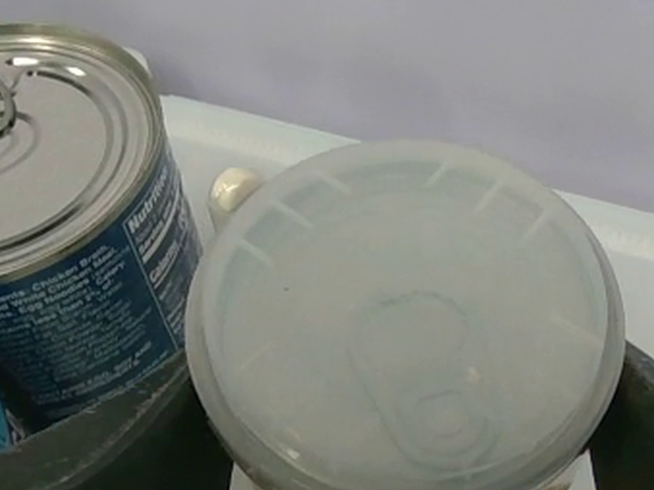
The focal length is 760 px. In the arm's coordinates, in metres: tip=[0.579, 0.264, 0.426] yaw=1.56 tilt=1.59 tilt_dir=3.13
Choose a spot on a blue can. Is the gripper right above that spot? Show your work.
Blue can: at (76, 290)
Where the gripper would land: (413, 347)
Offset right in the image ≈ -0.077 m
Offset up in the image ≈ 0.022 m
Image right, in the arm's axes = (cos(yaw), sin(yaw)) = (cos(1.56), sin(1.56)) = (0.011, 1.000)
Image up, in the arm's axes = (-sin(yaw), cos(yaw)) = (-1.000, 0.011)
Move = offset right × image right + offset up × image up = -0.077 × (0.011, 1.000) + 0.022 × (-1.000, 0.011) = (-0.023, -0.077) m
New position = tip + move = (0.579, 0.264) + (-0.023, -0.077) = (0.556, 0.187) m
Distance to move = √((-0.023)² + (-0.077)²) = 0.080 m
Lined up (within 0.02 m)? 0.080 ≥ 0.02, so no
